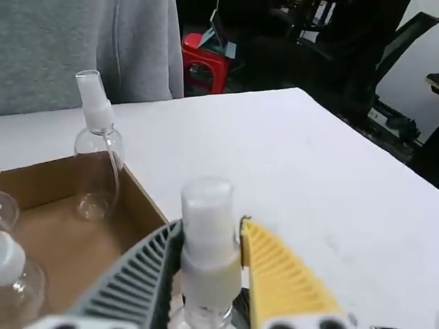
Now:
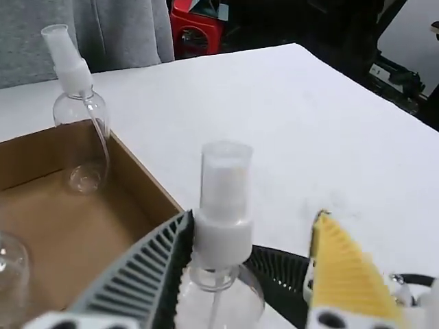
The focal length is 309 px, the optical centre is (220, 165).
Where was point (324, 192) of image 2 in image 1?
[319, 234]
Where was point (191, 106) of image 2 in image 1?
[197, 141]
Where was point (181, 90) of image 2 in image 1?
[188, 124]
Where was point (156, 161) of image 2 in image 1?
[161, 192]
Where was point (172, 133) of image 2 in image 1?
[178, 166]
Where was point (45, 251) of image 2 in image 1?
[51, 273]
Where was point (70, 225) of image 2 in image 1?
[76, 250]
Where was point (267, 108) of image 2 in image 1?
[269, 148]
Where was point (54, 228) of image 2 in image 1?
[61, 252]
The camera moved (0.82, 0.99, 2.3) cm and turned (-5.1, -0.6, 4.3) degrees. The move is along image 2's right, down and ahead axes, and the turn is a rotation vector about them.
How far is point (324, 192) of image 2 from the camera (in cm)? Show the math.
In image 1: (319, 234)
Lens distortion: small
With the camera's turn undone = (319, 234) rotated by (5.1, 0.6, -4.3) degrees = (325, 198)
Shift in y = 198 - 192 = 6 px, too small to triangulate
Depth by eye: about 39.9 cm
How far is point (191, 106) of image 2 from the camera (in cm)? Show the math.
In image 1: (197, 141)
Lens distortion: small
With the camera's turn undone = (197, 141) rotated by (5.1, 0.6, -4.3) degrees = (197, 115)
Shift in y = 115 - 106 = 9 px, too small to triangulate
Depth by eye: about 50.8 cm
